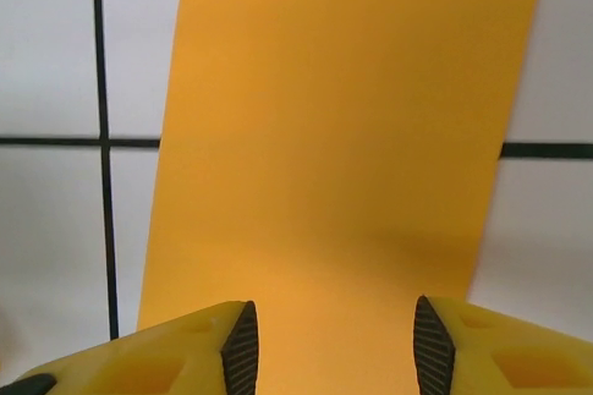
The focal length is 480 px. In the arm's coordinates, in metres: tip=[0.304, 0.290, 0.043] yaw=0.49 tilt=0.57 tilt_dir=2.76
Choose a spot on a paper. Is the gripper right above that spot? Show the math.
Paper: at (351, 92)
Where the gripper would land: (384, 276)
Error right in the image ≈ -0.008 m
Error up in the image ≈ 0.046 m
Image right, in the arm's axes = (cos(yaw), sin(yaw)) = (cos(0.49), sin(0.49)) = (0.882, 0.471)
Image up, in the arm's axes = (-sin(yaw), cos(yaw)) = (-0.471, 0.882)
Move = error right × image right + error up × image up = -0.008 × (0.882, 0.471) + 0.046 × (-0.471, 0.882) = (-0.029, 0.037) m
New position = tip + move = (0.304, 0.290) + (-0.029, 0.037) = (0.275, 0.327) m
Length of the move = √((-0.029)² + 0.037²) = 0.047 m
Lined up (within 0.02 m)? 0.047 ≥ 0.02, so no
